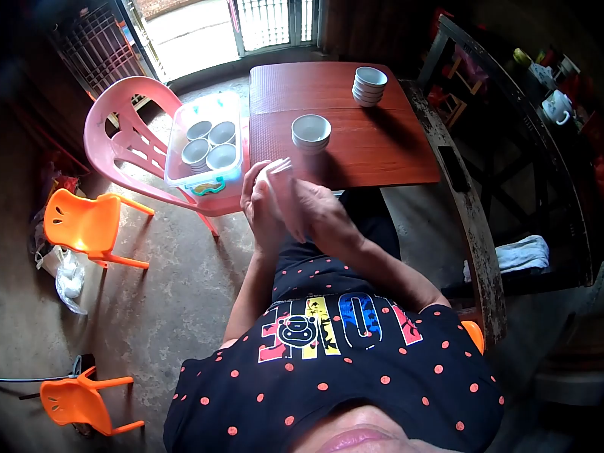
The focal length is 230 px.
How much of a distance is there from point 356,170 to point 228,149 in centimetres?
37.7

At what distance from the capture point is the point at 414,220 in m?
1.200

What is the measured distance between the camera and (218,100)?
67.5 cm

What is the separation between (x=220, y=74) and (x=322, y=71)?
111.5cm

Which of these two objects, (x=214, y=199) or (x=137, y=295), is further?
(x=137, y=295)

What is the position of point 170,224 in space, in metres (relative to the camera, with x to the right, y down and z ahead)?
(-0.726, -0.009, 1.142)

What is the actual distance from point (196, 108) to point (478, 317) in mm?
1186

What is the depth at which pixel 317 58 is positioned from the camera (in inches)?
53.59

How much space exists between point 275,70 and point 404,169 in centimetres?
59.7

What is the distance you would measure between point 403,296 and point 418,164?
47.3 cm

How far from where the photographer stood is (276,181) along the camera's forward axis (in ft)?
0.915

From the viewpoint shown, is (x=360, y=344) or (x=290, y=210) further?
(x=290, y=210)

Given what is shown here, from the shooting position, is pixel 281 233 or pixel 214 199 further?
pixel 214 199

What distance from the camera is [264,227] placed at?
0.339 metres

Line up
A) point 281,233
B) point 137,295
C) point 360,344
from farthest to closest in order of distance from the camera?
point 137,295
point 281,233
point 360,344

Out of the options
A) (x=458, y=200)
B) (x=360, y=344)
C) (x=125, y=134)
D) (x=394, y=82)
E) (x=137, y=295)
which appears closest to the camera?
(x=360, y=344)

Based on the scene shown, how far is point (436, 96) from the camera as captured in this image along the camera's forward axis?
130.0 centimetres

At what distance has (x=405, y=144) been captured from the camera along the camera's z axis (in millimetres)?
659

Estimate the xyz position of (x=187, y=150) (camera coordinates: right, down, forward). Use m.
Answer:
(-0.364, -0.245, 0.651)

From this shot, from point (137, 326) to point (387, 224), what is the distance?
51.97 inches

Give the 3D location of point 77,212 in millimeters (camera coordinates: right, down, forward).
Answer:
(-1251, -78, 838)

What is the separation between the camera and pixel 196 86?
1431 millimetres

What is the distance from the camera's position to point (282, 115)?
68.7 cm
